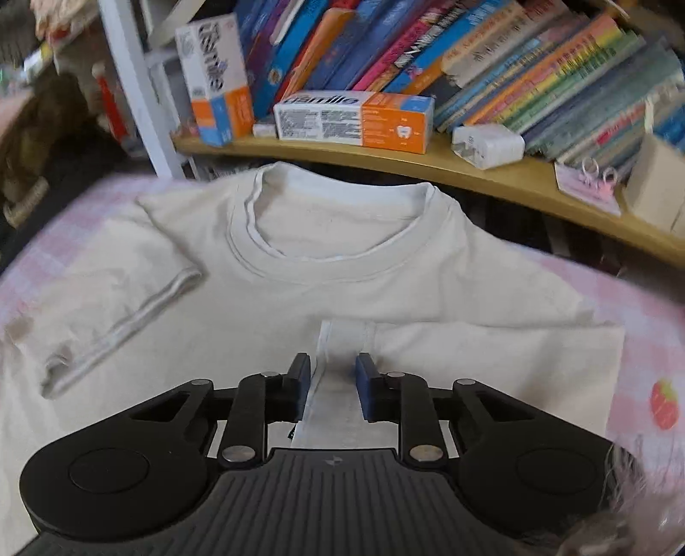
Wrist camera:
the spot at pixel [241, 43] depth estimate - 28.0 cm.
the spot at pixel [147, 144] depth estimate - 34.6 cm.
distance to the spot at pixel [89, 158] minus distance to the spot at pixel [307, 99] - 13.6 cm.
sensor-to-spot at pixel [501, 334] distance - 16.3 cm.
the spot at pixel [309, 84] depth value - 29.6 cm.
